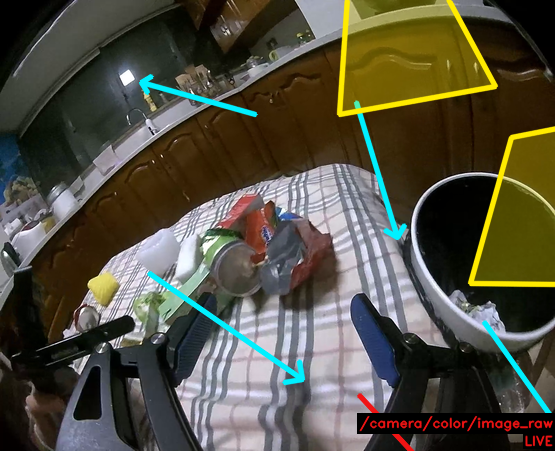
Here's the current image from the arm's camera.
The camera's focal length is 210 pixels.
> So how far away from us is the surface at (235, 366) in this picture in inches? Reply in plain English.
The surface at (235, 366) sits about 6.5 inches away.
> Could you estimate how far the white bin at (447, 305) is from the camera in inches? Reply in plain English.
It's 4.2 inches away.
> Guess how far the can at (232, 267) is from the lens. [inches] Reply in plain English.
I'd estimate 7.1 inches.
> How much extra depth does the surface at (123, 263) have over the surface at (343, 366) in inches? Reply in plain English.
Estimated 13.3 inches.
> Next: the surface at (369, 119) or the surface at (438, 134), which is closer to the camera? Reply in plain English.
The surface at (438, 134) is closer to the camera.
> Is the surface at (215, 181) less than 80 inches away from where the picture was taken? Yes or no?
Yes.
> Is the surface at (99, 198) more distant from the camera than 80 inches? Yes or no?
No.
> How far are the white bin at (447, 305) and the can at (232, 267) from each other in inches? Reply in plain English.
Close to 6.8 inches.
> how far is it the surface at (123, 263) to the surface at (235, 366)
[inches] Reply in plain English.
~19.6 inches
